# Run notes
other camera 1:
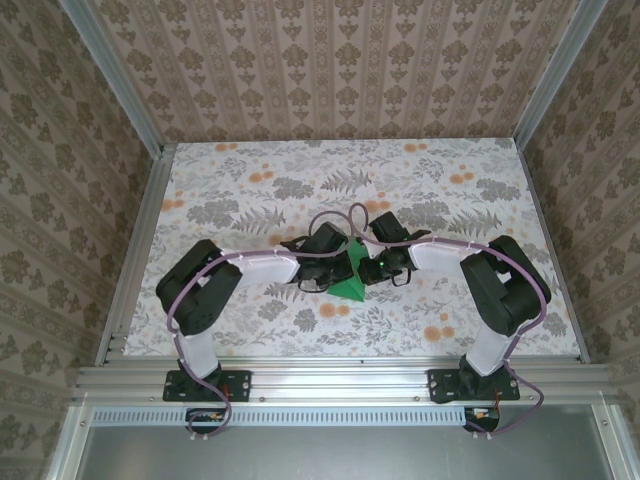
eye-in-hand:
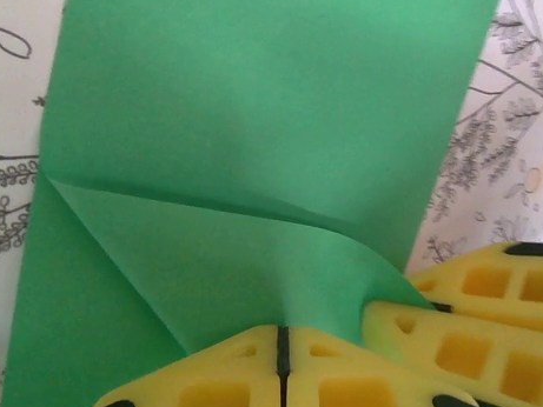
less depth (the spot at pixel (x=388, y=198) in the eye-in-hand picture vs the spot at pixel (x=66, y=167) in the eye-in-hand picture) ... spot at pixel (x=66, y=167) in the eye-in-hand picture
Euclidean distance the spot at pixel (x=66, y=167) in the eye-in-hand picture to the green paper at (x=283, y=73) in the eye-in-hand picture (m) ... 0.044
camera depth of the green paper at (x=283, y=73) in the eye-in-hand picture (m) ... 0.091
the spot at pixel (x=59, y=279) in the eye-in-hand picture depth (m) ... 0.079
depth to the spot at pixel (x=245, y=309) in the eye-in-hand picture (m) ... 0.096
